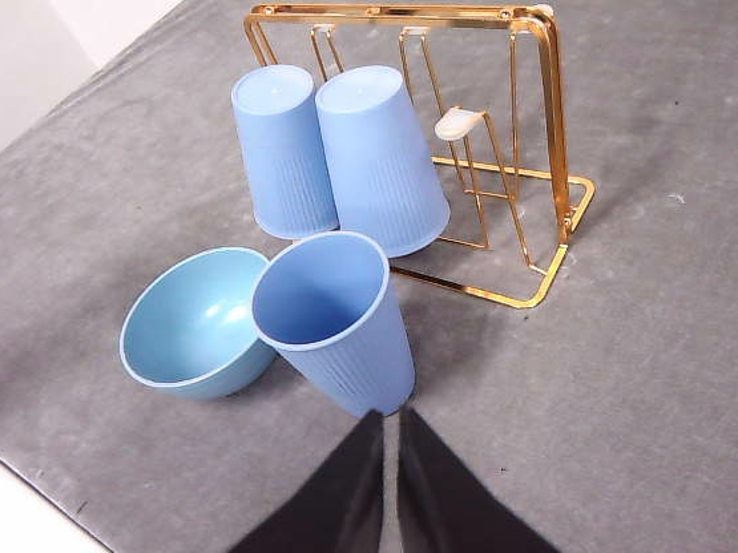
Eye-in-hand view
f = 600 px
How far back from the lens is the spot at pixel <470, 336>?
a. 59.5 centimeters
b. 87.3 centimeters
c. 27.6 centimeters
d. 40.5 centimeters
d.
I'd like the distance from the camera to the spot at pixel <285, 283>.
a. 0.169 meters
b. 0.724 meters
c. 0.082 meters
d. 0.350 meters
d.
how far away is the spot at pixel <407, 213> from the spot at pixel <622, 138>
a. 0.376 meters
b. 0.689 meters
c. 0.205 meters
c.
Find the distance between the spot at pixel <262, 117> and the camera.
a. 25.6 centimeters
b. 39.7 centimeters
b.
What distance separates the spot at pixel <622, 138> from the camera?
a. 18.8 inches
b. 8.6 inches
a.
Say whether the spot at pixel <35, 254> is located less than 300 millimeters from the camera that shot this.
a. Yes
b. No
b.
